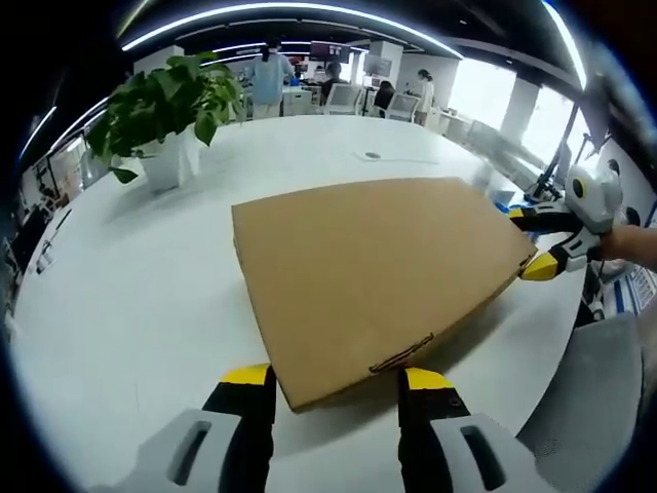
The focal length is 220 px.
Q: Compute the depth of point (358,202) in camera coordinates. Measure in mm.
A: Looks like 164 millimetres.
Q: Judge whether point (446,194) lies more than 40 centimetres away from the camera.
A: No
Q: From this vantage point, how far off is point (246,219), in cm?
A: Maybe 14.2 centimetres.
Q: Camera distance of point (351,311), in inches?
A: 4.1 inches or so.
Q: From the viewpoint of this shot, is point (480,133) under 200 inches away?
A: Yes
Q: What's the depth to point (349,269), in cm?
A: 12.2 centimetres, roughly.
